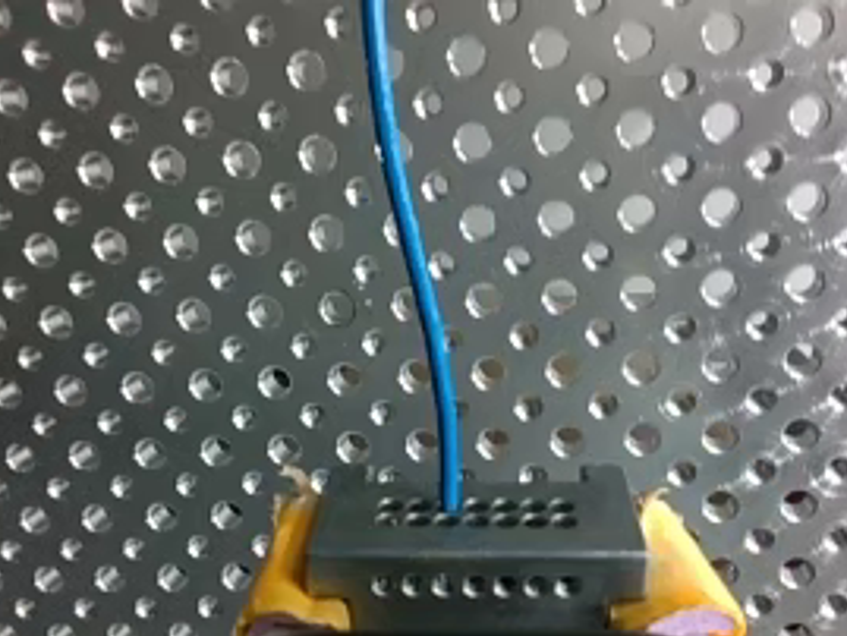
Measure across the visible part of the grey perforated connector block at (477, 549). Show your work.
True span: about 4.0 cm
Edge pixels: (310, 549), (643, 549)
Apparent span = 643 - 310 = 333 px
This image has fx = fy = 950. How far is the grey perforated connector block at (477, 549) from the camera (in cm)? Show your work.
Depth = focal length * true span / apparent span = 950 * 4.0 / 333 = 11.4 cm
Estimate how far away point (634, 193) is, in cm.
23.4
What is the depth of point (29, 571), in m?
0.29
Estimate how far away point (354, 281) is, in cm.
25.1
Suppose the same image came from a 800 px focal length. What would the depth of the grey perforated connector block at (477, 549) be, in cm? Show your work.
Depth = focal length * true span / apparent span = 800 * 4.0 / 333 = 9.6 cm
